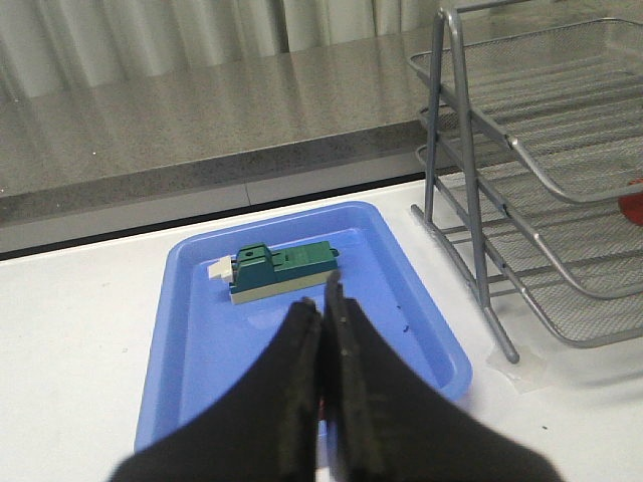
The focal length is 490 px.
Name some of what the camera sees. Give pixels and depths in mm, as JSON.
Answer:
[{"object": "tray", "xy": [192, 351], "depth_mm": 482}]

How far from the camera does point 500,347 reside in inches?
17.10

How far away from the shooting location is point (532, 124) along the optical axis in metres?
0.47

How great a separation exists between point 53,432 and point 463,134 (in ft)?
1.41

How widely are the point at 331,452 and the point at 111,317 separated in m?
0.51

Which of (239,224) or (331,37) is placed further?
(331,37)

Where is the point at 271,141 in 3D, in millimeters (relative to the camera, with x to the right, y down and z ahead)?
(-70, -110, 682)

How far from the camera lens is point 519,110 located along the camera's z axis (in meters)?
0.48

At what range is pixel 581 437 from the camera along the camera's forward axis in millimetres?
356

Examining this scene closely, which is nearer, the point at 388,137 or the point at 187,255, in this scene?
the point at 187,255

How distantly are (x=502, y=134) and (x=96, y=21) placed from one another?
1023 millimetres

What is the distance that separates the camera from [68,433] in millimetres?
426

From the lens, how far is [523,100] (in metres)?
0.51

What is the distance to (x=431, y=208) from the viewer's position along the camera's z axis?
0.59m

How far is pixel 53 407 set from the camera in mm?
453

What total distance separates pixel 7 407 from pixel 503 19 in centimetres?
105.8

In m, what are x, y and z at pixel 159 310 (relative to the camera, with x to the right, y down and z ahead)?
(-0.166, 0.092, 0.506)

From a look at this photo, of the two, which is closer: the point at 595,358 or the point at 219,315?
the point at 595,358
